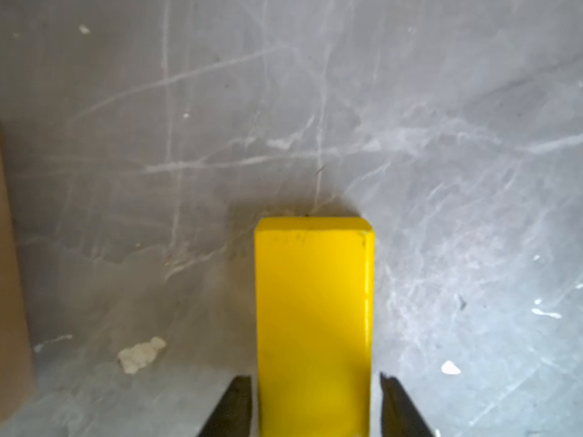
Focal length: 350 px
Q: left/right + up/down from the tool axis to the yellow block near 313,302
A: 0.1 centimeters right and 2.8 centimeters up
